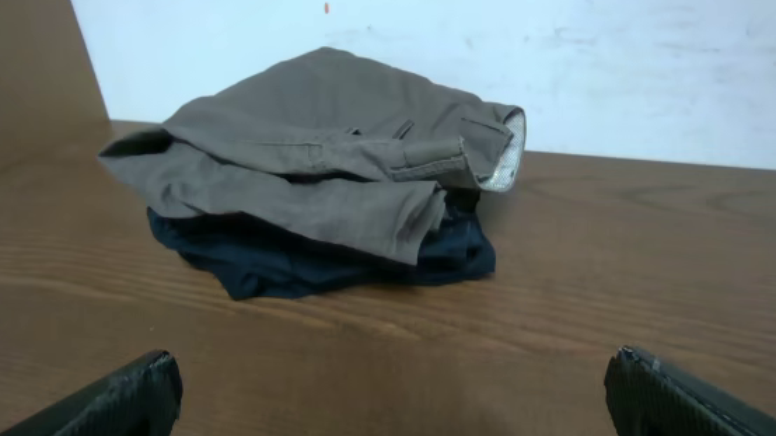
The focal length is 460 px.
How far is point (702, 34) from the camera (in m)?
0.499
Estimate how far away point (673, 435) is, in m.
0.072
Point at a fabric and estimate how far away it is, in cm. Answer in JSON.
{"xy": [325, 147], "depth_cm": 29.0}
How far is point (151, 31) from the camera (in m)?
0.604
